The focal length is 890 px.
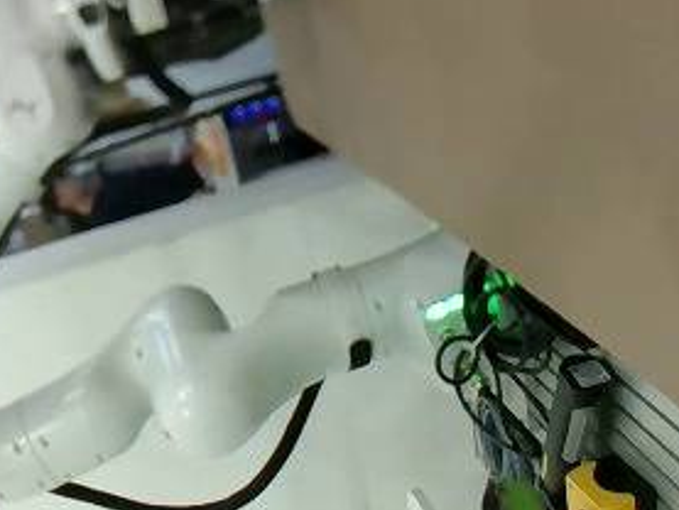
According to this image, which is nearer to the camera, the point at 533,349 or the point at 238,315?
the point at 533,349

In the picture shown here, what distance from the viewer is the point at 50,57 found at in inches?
32.27

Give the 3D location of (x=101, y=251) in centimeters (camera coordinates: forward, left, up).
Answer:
(161.4, 43.2, 0.6)

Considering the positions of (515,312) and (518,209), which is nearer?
(518,209)

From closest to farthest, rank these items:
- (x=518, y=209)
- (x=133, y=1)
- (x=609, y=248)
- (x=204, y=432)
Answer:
(x=609, y=248)
(x=518, y=209)
(x=133, y=1)
(x=204, y=432)

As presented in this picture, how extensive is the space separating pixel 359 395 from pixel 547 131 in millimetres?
1278

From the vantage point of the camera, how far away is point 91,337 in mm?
1623

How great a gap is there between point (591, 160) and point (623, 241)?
0.041 metres

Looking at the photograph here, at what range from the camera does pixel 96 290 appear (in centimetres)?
160.1

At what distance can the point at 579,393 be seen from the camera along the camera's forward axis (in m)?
0.771

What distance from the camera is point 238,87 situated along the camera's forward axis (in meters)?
1.734

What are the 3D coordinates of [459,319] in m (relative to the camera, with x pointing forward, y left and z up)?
(0.896, -0.120, -0.064)

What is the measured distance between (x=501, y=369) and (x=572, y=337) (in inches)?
3.29

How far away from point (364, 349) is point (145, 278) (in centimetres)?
79.2

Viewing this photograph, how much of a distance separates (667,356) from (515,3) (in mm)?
188

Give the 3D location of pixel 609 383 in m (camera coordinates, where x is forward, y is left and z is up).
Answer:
(0.759, -0.235, -0.110)

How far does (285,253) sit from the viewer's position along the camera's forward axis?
166.3 cm

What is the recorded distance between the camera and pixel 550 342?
2.705ft

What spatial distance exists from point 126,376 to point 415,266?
314 millimetres

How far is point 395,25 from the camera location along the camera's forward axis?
62.9 cm

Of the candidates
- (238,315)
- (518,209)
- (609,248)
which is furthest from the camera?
(238,315)

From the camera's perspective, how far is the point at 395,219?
1.695m

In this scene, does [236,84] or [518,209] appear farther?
[236,84]
